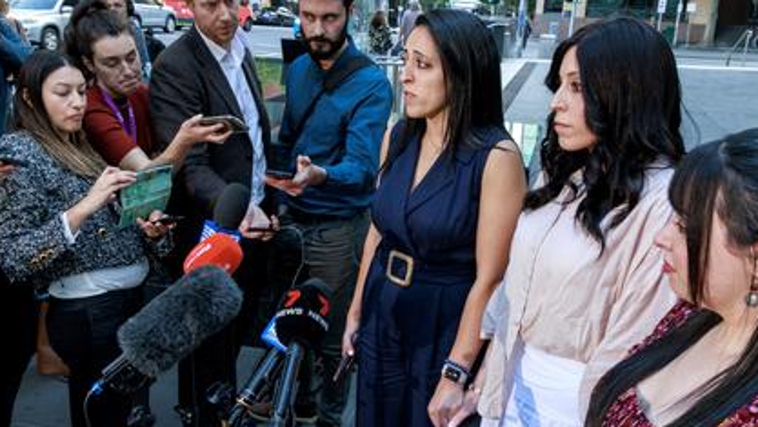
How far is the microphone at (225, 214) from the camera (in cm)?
201.6
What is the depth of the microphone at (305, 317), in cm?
164.3
